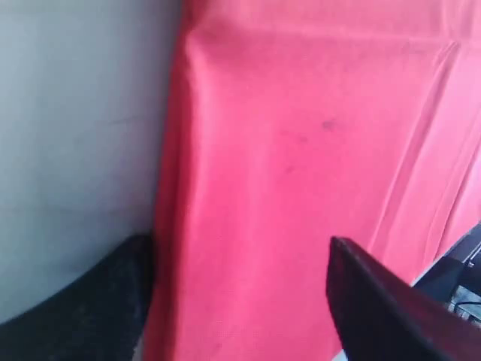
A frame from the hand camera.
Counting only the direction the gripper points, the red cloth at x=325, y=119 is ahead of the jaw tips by seven centimetres.
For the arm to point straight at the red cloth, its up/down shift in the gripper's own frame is three centimetres up.
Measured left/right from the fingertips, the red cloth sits four centimetres to the right.
